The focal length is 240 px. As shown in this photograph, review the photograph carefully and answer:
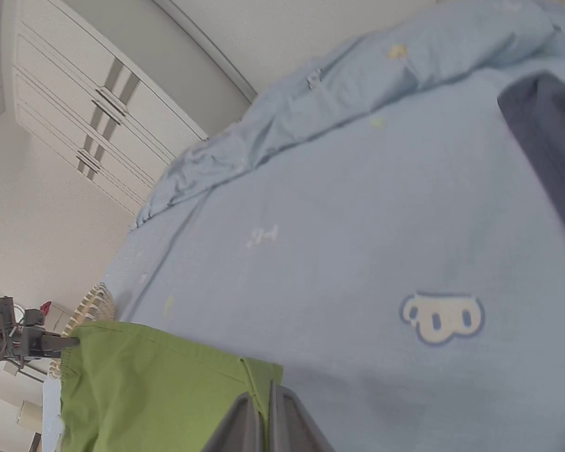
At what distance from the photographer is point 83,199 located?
1.983m

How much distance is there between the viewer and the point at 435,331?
129 mm

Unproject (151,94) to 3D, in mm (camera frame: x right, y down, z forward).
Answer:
(-647, -702, 1090)

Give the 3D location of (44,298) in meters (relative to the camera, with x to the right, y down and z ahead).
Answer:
(-3.068, 0.812, 2.156)

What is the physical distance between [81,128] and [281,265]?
198.4 centimetres

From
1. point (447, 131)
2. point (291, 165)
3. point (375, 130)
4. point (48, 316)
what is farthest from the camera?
point (48, 316)

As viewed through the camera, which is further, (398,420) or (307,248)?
(307,248)

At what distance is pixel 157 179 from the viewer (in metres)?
1.651

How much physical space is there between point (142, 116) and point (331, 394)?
5.077 feet

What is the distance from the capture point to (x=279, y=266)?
0.846 feet

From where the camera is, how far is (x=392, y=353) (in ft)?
0.445

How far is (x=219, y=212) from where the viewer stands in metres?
0.476

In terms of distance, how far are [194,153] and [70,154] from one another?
1.815m

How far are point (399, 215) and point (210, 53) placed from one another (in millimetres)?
1643

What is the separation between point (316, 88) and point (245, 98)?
1240mm

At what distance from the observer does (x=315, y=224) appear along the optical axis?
26.9 centimetres

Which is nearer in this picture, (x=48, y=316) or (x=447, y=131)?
(x=447, y=131)

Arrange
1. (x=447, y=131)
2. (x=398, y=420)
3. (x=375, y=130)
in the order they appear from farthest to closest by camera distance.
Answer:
1. (x=375, y=130)
2. (x=447, y=131)
3. (x=398, y=420)

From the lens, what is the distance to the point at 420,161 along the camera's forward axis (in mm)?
236

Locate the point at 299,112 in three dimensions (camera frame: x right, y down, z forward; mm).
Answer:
(34, -217, 453)

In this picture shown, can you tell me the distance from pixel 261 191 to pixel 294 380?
310mm

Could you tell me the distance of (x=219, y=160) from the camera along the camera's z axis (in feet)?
2.006

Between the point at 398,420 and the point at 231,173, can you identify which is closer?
the point at 398,420
